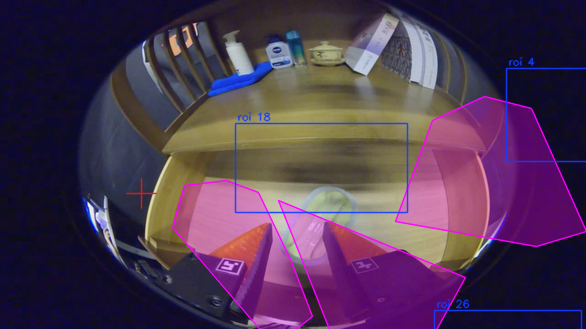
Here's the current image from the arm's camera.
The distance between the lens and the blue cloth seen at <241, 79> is 10.0 inches.
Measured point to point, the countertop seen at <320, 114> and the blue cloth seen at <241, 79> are 9.5 inches apart.
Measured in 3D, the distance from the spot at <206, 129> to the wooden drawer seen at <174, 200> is 6.3 inches.
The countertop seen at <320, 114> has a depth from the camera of 5.8 inches.
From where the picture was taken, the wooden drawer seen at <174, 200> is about 7.4 inches away.
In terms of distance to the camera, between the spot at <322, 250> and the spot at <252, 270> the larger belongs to the spot at <322, 250>.
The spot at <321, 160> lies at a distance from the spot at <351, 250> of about 7.4 inches.
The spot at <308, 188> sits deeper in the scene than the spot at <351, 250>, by 5.8 inches.
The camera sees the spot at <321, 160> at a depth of 10.0 inches.
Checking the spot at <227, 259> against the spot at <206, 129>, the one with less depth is the spot at <227, 259>.
